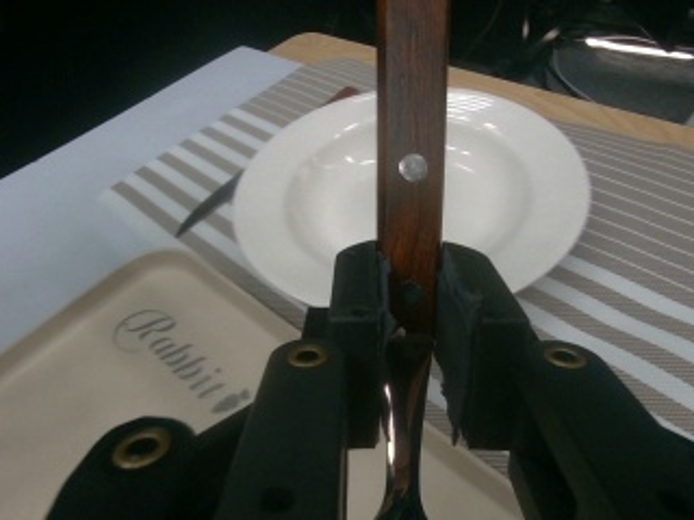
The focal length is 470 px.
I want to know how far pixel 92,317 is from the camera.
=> 295 millimetres
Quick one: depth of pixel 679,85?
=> 1422 millimetres
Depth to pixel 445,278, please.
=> 86 millimetres
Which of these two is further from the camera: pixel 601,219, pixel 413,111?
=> pixel 601,219
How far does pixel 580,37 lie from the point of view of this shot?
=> 1692 millimetres
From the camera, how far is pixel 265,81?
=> 476 millimetres
